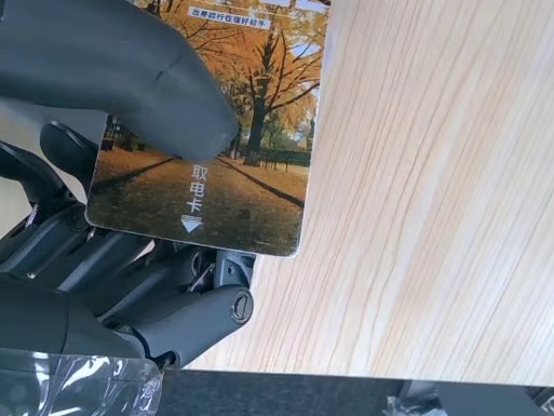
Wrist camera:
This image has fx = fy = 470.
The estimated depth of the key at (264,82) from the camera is thirteen centimetres.
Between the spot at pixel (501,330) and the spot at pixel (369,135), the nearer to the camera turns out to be the spot at pixel (369,135).
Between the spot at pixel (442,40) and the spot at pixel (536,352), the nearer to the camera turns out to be the spot at pixel (442,40).
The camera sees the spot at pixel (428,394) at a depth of one hundred twenty-nine centimetres.
